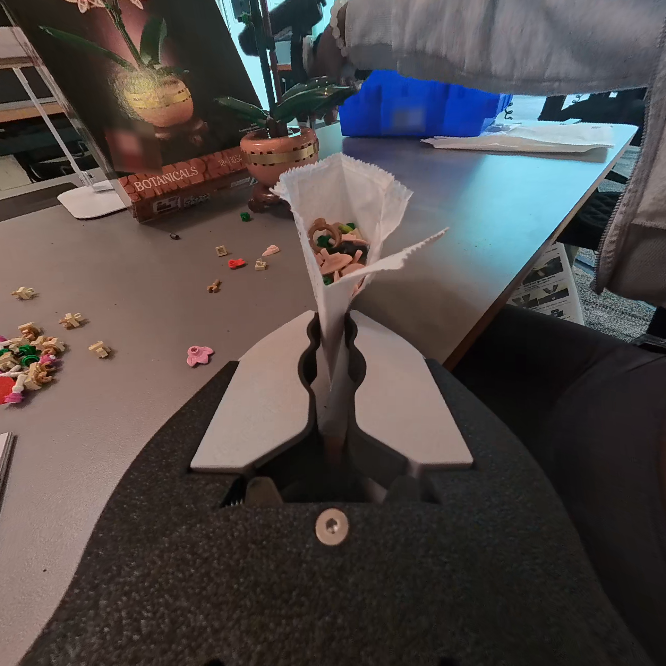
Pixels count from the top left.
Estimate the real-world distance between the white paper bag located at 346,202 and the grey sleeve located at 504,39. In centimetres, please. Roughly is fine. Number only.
28
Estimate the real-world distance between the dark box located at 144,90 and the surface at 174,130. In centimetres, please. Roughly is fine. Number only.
4
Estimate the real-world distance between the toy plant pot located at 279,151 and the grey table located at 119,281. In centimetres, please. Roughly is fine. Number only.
19
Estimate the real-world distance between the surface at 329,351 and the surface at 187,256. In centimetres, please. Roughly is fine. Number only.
22
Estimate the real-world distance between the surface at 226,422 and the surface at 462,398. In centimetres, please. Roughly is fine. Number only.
7
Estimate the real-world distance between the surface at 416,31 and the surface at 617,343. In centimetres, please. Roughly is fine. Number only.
39
